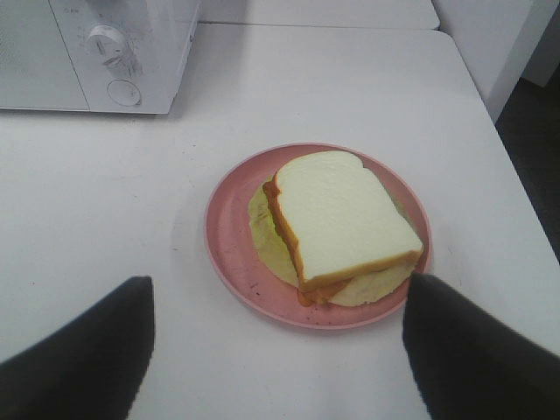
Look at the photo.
Claim one: the round button seen at (123, 92) is bigger than the sandwich seen at (331, 234). Claim two: the sandwich seen at (331, 234) is bigger than the round button seen at (123, 92). Which claim is false, claim two or claim one? Format: JSON
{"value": "claim one"}
Suppose the round button seen at (123, 92) gets the label 'smaller item' and the sandwich seen at (331, 234) gets 'larger item'. Is that labeling mistaken? Format: JSON
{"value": "no"}
If this photo were mirrored horizontally, which would appear on the right, the sandwich seen at (331, 234) or the round button seen at (123, 92)? Format: JSON
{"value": "the round button"}
If y counts upward from the bottom of the image, does min(y of the sandwich seen at (331, 234), y of the round button seen at (123, 92)) equal the y of the sandwich seen at (331, 234)? Format: JSON
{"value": "yes"}
Suppose a haze effect is added that grows stronger toward the top of the picture; which of the round button seen at (123, 92) or the sandwich seen at (331, 234) looks hazier? Format: JSON
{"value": "the round button"}
Which direction, left or right in the image, do you nudge the sandwich seen at (331, 234) to move it nearer the round button seen at (123, 92)? Format: JSON
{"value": "left"}
